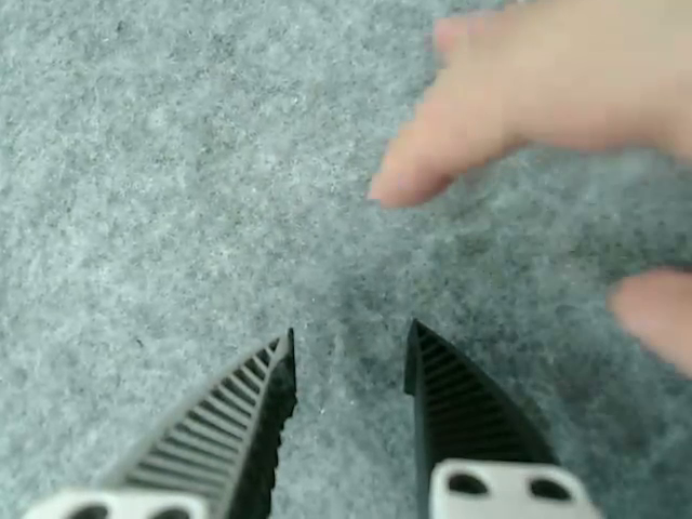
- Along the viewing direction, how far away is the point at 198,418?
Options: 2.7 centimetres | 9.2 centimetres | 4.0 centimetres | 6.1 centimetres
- 9.2 centimetres
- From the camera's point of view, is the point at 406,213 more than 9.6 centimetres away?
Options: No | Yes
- Yes
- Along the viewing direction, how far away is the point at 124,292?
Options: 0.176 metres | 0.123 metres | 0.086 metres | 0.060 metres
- 0.176 metres
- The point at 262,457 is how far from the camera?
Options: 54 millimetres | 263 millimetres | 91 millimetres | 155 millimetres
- 91 millimetres
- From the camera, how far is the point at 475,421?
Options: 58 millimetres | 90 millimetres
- 90 millimetres
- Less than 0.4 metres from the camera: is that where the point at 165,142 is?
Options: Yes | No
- Yes
